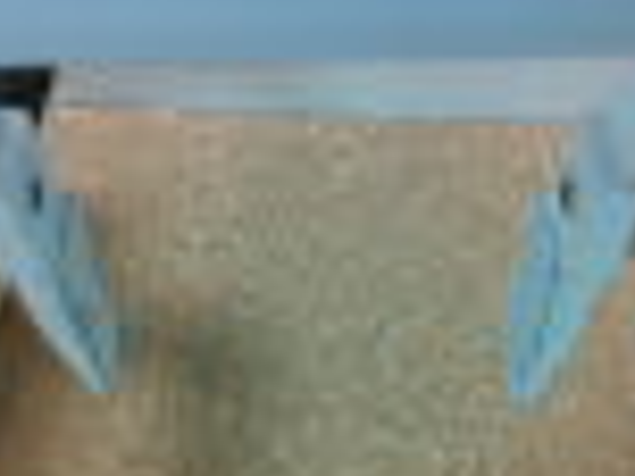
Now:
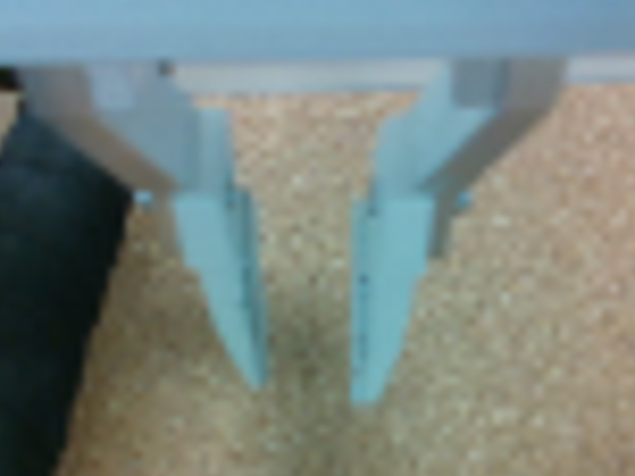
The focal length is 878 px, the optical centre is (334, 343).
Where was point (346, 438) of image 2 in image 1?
[233, 449]
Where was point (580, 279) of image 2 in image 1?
[475, 313]
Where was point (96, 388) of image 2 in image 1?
[13, 386]
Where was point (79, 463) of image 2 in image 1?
out of view
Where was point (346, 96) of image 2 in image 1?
[290, 120]
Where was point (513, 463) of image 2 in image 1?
out of view
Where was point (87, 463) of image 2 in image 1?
out of view
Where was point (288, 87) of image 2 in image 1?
[236, 109]
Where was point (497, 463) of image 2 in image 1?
out of view
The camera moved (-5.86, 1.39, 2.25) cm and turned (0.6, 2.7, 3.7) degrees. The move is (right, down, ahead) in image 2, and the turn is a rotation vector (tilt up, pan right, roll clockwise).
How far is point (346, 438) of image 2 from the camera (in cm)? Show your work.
Same point in image 1: (233, 449)
Lens distortion: small
With the camera's turn undone = (233, 449) rotated by (-0.6, -2.7, -3.7) degrees = (198, 467)
Parallax in x = 198 - 346 = -148 px
Pixels from centre = 198 - 334 = -136 px
Depth = (focal length * move right - pixels from centre * move ahead) / parallax = (878 * (-5.86) - (-136) * 2.25) / (-148) = (-5145.08 - (-306)) / (-148) = -4839.08 / (-148) = 32.7 cm
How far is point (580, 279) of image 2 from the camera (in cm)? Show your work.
Same point in image 1: (475, 313)
Lens distortion: small
With the camera's turn undone = (475, 313) rotated by (-0.6, -2.7, -3.7) degrees = (431, 315)
Parallax in x = 431 - 580 = -149 px
Pixels from centre = 431 - 334 = 97 px
Depth = (focal length * move right - pixels from centre * move ahead) / parallax = (878 * (-5.86) - 97 * 2.25) / (-149) = (-5145.08 - 218.25) / (-149) = -5363.33 / (-149) = 36.0 cm
